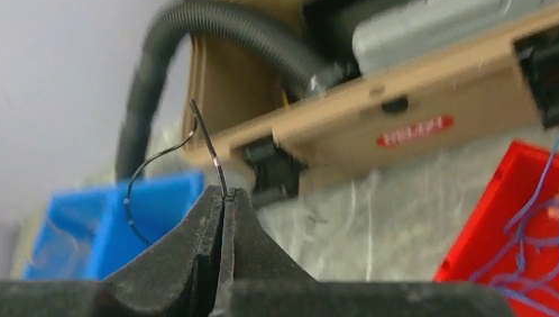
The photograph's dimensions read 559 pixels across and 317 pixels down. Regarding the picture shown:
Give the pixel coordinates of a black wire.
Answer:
(210, 147)

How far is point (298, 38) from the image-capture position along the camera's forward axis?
51.9cm

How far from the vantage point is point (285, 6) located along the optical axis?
0.596 meters

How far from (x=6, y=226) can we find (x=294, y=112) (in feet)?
2.777

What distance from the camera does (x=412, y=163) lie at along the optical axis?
22.02 inches

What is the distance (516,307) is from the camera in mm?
443

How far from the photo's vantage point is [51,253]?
703 mm

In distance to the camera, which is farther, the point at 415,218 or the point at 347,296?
the point at 415,218

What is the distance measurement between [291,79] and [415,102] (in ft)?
0.461

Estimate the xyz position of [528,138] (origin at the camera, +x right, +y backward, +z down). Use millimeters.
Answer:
(246, -502, -20)

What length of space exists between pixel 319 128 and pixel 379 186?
0.164 m

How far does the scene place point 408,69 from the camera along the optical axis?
39.9cm

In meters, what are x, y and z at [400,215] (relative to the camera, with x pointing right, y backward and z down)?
(0.129, -0.542, 0.061)

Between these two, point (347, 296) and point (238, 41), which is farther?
point (238, 41)

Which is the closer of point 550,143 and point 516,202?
point 516,202

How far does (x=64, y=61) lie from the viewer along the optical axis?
0.705 metres

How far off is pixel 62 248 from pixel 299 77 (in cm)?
46.1

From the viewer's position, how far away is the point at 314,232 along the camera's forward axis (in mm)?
590
